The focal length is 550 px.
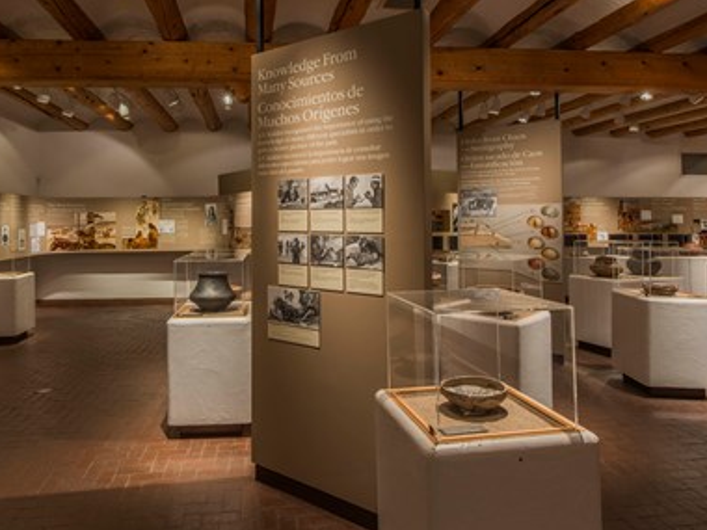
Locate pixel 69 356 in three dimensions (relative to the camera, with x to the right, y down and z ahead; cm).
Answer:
(-337, 107, 634)

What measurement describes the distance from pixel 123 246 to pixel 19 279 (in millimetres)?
2922

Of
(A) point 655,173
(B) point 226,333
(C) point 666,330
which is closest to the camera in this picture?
(B) point 226,333

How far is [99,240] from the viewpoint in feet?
31.8

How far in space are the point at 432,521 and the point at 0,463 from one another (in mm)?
3158

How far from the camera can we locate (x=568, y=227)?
39.2 ft

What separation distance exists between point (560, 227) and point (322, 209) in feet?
13.9

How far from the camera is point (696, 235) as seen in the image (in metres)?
12.0

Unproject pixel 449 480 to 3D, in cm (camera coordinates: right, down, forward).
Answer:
(28, 65, 180)

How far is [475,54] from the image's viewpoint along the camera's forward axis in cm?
561

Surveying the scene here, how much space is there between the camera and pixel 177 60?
503cm

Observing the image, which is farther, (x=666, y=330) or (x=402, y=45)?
(x=666, y=330)

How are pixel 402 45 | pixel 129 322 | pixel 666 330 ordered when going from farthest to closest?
pixel 129 322 > pixel 666 330 > pixel 402 45

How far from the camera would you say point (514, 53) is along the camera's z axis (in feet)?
18.6

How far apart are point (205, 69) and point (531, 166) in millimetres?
3798

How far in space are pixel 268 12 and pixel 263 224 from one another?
2.19 meters

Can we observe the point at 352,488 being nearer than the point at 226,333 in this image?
Yes

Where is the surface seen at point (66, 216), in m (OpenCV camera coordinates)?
(-5.28, -0.89, 9.56)

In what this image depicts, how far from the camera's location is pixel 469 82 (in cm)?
565

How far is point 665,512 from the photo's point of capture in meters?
3.26

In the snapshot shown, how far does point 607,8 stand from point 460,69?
138 cm

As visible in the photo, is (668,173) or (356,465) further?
(668,173)

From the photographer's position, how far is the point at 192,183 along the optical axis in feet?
33.2
